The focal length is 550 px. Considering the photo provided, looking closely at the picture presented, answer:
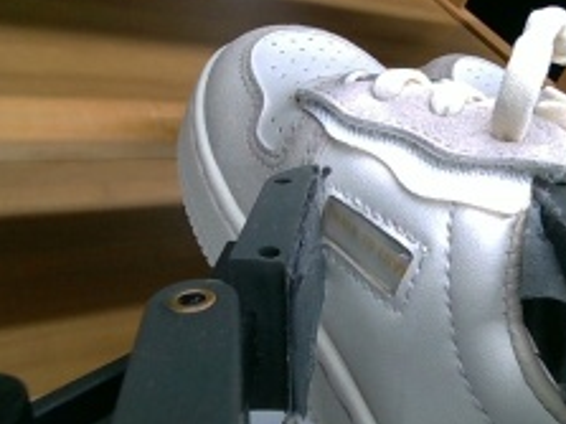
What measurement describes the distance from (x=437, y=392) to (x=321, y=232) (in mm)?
33

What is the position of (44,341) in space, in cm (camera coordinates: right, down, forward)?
(-13.0, 7.2, 33.4)

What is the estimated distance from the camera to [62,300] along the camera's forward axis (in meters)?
0.357

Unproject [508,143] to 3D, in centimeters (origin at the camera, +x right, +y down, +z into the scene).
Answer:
(4.1, -1.2, 9.4)

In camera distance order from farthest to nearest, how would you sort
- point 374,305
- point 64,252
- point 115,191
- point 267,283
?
point 115,191 > point 64,252 > point 374,305 > point 267,283

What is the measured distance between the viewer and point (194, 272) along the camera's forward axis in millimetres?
397

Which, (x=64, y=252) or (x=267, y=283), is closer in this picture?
(x=267, y=283)

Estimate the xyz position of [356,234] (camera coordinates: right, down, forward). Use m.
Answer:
(0.013, 0.004, 0.097)

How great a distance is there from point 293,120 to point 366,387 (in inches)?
2.34

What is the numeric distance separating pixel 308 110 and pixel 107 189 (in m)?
0.345

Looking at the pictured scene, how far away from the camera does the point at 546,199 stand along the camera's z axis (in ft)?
0.287

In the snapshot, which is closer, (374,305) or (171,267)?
(374,305)

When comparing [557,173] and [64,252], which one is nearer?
[557,173]

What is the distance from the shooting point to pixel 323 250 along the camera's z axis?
0.329ft

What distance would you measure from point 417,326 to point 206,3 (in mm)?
266

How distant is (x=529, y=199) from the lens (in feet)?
0.298

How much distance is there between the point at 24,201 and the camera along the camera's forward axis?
0.404 metres

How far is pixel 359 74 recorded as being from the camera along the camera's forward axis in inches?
4.98

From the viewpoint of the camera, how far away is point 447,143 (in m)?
0.094

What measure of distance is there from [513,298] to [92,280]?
326mm

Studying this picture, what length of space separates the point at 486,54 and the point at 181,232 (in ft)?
0.841

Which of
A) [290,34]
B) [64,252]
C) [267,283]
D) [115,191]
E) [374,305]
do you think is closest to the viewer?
[267,283]

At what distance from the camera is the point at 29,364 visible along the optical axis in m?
0.323
